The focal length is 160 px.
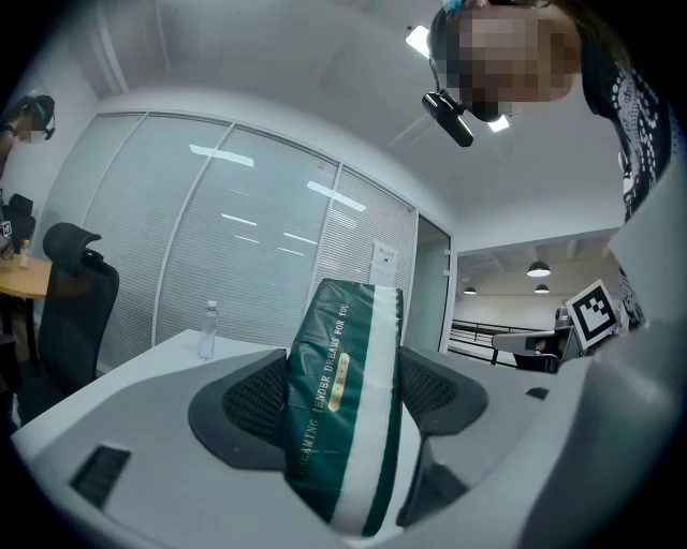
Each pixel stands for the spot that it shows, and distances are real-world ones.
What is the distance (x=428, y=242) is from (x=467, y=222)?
88.7 cm

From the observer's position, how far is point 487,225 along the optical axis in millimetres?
1925

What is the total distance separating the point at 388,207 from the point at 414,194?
0.600m

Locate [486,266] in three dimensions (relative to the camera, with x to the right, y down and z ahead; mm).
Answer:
(3552, -144, 3176)

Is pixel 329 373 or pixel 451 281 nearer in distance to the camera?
pixel 329 373

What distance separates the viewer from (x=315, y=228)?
4.234 ft

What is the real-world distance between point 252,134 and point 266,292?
1.415m

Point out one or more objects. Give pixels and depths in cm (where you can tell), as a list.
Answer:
- tissue pack (346, 402): 6.6 cm
- clear bottle (207, 329)

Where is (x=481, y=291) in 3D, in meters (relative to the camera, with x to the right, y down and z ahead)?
(3.570, 0.482, 3.364)

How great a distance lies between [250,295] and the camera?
1044 mm

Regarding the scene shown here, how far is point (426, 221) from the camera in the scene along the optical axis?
6.585 ft

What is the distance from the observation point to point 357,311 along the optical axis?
10.0 cm

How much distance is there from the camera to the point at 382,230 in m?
1.610

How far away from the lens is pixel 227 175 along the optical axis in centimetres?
99.6

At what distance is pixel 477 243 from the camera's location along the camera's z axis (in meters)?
2.033

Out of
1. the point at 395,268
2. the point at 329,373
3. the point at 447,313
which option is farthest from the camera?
the point at 447,313

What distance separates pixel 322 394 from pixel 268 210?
131.4 cm

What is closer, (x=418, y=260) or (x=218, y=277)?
(x=218, y=277)
